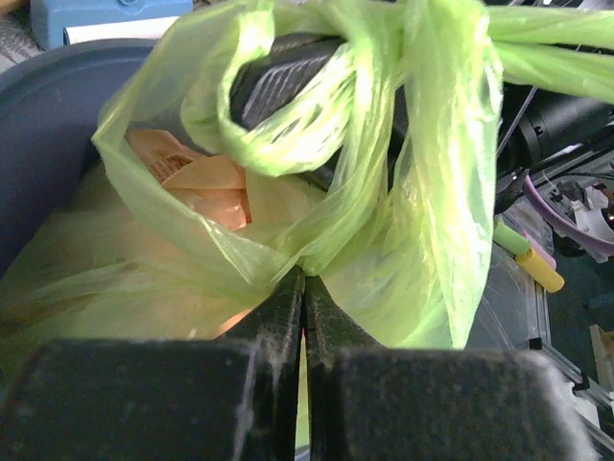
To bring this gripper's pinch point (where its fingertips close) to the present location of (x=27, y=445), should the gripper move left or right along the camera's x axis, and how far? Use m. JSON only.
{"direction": "left", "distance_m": 0.021}

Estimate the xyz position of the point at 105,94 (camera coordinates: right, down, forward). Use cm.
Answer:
(-11.7, -8.3, 21.5)

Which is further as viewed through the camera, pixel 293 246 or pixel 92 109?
pixel 92 109

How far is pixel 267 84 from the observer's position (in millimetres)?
106

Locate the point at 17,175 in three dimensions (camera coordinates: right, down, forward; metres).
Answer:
(-0.143, -0.030, 0.183)

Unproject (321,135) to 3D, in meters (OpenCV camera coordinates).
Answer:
(0.005, -0.031, 0.115)

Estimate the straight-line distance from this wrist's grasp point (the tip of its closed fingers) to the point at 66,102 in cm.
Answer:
15.8

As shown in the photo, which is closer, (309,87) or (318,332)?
(318,332)

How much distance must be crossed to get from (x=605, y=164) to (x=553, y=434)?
893 mm

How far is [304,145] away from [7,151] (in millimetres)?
148

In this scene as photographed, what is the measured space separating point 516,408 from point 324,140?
0.096 meters

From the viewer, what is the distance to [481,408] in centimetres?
3.2

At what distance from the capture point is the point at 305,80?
0.358ft

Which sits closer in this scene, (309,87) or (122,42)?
(309,87)

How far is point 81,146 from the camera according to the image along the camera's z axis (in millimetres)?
225

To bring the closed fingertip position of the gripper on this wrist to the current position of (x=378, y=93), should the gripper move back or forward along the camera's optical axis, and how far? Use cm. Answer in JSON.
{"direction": "back", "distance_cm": 3.3}

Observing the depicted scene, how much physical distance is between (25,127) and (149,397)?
0.644 ft

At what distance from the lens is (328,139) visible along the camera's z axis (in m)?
0.116

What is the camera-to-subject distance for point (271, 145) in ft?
0.360

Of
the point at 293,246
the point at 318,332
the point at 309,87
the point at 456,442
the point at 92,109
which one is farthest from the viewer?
the point at 92,109

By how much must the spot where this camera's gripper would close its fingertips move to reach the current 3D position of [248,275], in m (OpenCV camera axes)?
(-0.019, -0.002, -0.016)

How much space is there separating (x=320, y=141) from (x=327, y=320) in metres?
0.055

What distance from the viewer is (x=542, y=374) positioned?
3.4 centimetres

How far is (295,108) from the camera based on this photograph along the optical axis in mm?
110

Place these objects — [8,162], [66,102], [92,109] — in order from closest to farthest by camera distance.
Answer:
[8,162] → [66,102] → [92,109]

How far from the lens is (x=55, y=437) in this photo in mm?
30
